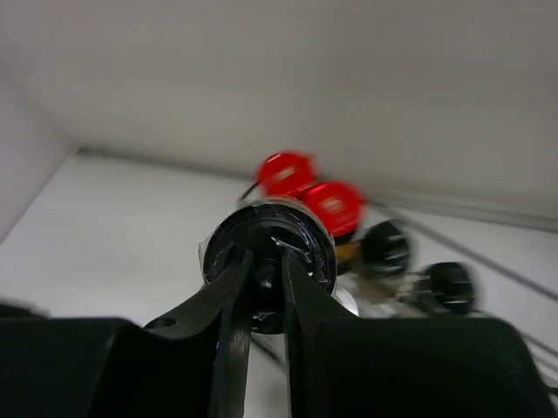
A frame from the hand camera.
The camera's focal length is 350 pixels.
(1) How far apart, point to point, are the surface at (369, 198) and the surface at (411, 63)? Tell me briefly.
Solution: I'd say 0.295 m.
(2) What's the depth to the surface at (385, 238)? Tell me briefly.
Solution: Its depth is about 0.345 m.
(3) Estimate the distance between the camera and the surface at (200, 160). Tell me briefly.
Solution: Maybe 0.776 m.
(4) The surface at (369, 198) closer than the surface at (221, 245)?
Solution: No
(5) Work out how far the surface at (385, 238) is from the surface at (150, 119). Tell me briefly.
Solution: I get 0.558 m.
